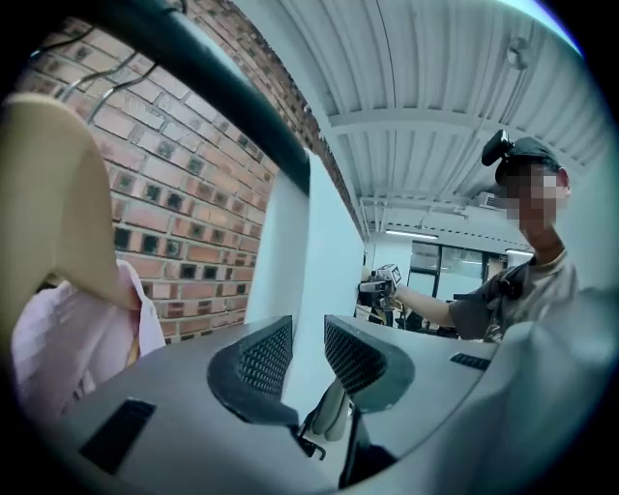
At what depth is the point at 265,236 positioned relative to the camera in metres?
0.121

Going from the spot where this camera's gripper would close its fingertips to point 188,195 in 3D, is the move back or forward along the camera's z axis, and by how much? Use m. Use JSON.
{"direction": "forward", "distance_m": 0.223}

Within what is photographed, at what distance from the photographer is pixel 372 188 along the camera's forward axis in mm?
2327

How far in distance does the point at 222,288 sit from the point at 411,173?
8.046 feet

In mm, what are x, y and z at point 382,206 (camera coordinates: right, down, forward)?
(1266, -663, 2255)

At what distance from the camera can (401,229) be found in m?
3.644

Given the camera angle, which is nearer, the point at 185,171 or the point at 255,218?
the point at 185,171

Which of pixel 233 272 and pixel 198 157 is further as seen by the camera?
pixel 233 272

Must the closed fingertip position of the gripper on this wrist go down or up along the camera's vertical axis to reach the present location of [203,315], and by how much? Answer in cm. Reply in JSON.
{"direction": "down", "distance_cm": 18.4}

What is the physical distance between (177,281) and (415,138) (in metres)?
2.139

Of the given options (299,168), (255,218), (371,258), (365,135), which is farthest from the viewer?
(371,258)

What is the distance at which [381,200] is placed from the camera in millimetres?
2206

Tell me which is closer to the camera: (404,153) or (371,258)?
(404,153)

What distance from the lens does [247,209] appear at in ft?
1.738

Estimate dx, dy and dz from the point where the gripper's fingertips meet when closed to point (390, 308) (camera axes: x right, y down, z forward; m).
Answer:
(0.292, 0.175, 0.353)

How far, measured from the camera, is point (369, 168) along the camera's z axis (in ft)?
6.141

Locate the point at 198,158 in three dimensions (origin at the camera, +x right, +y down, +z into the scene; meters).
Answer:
(-0.318, -0.258, 0.333)

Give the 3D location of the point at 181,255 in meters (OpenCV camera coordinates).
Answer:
(-0.357, 0.028, 0.340)

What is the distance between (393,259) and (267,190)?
396.9 centimetres

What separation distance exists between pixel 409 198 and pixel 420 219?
1.160 m

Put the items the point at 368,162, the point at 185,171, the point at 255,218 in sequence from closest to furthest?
1. the point at 185,171
2. the point at 255,218
3. the point at 368,162

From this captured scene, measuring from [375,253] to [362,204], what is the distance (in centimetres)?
206.9

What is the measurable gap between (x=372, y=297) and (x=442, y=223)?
3.948 m

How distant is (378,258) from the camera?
3.773 metres

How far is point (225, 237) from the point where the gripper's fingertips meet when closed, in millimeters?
466

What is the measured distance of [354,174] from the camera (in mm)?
2094

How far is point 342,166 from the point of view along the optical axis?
1.496 metres
